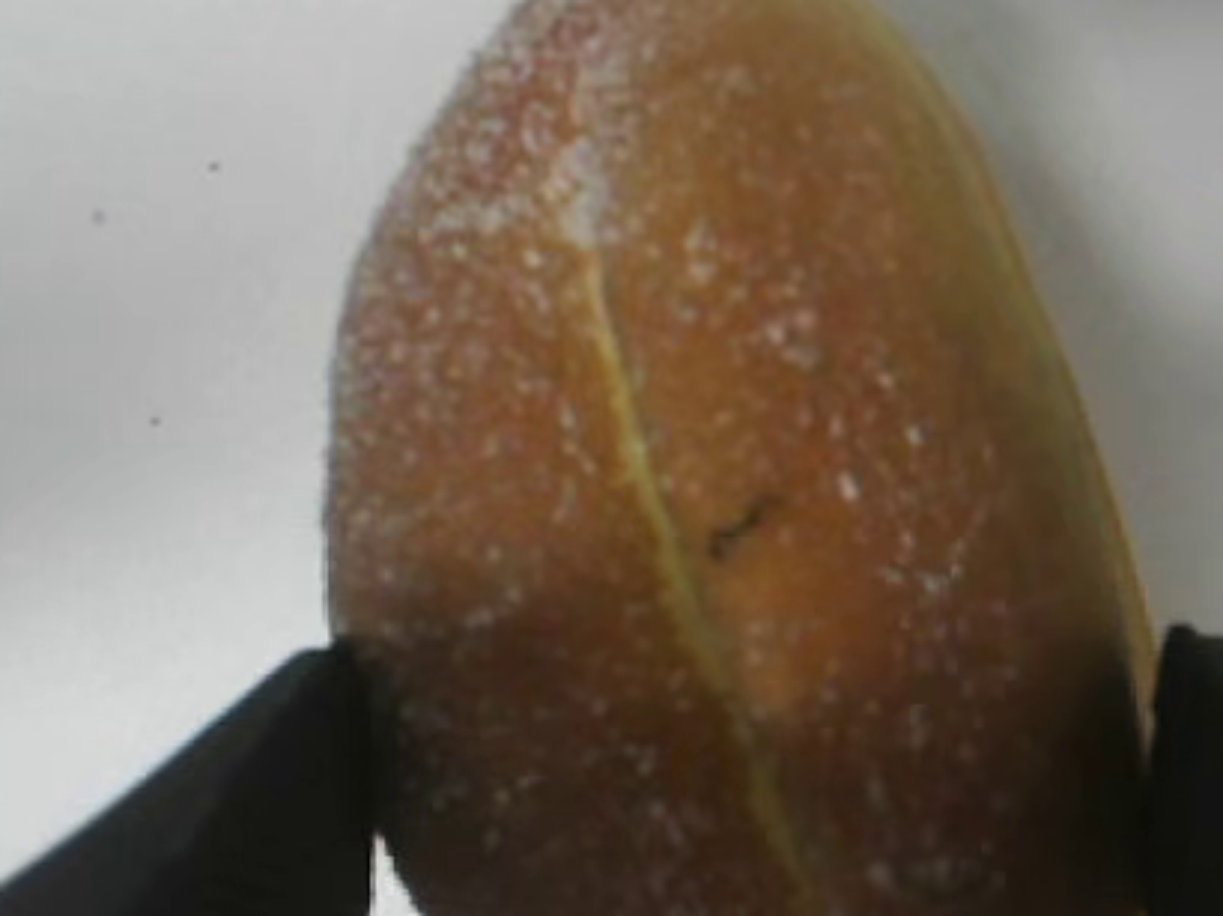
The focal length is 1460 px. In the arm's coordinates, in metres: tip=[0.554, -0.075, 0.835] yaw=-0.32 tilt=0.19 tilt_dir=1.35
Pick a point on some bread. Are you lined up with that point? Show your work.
Bread: at (708, 547)
Spot straight below the gripper: (760, 741)
Offset right in the image ≈ -0.003 m
Offset up in the image ≈ 0.021 m
Image right, in the arm's axes = (cos(yaw), sin(yaw)) = (cos(-0.32), sin(-0.32)) = (0.949, -0.315)
Image up, in the arm's axes = (-sin(yaw), cos(yaw)) = (0.315, 0.949)
Move = offset right × image right + offset up × image up = -0.003 × (0.949, -0.315) + 0.021 × (0.315, 0.949) = (0.004, 0.021) m
New position = tip + move = (0.554, -0.075) + (0.004, 0.021) = (0.558, -0.054) m
Length of the move = √(0.004² + 0.021²) = 0.021 m
Lined up (within 0.02 m)? 0.021 ≥ 0.02, so no
